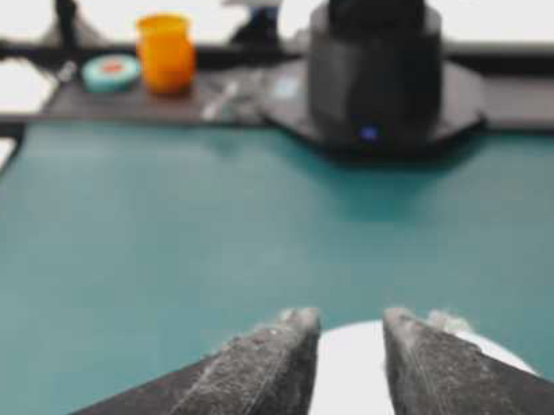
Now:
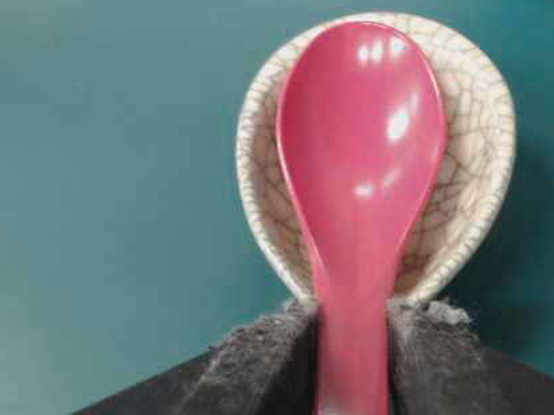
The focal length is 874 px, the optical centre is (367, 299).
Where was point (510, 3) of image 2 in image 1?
out of view
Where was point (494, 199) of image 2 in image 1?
out of view
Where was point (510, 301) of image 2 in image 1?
out of view
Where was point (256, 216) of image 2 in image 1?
out of view
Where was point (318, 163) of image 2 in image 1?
out of view
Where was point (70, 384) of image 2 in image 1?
out of view
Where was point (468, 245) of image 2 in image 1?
out of view
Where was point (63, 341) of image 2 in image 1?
out of view
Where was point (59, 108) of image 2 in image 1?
out of view
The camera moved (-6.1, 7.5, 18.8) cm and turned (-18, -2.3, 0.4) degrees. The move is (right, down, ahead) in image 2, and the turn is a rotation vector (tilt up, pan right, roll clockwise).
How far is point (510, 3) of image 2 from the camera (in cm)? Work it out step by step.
Match in image 1: out of view, so can't triangulate
Depth by eye ≈ 26.5 cm
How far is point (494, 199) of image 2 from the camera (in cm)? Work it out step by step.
Match in image 1: out of view, so can't triangulate
Depth by eye ≈ 18.7 cm
